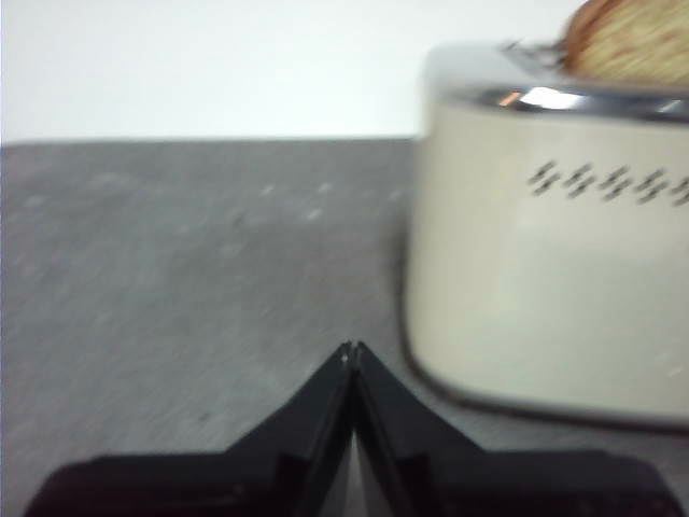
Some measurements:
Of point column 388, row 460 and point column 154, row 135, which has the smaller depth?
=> point column 388, row 460
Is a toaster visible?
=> yep
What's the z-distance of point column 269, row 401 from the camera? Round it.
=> 28 centimetres
